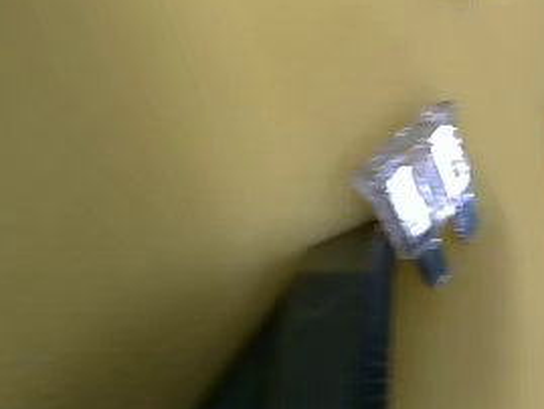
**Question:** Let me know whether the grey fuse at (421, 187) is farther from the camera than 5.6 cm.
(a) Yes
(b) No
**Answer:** a

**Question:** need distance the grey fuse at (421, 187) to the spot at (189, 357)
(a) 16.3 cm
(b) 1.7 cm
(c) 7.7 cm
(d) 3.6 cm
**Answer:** d

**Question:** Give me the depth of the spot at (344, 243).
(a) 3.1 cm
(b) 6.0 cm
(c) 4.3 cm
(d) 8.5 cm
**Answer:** d

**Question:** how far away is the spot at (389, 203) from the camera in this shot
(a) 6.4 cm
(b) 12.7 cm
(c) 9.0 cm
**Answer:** c

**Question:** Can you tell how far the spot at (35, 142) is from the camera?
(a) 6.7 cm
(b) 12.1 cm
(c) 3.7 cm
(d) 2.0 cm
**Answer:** a

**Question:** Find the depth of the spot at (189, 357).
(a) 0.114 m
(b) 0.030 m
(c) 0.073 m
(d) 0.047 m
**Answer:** c

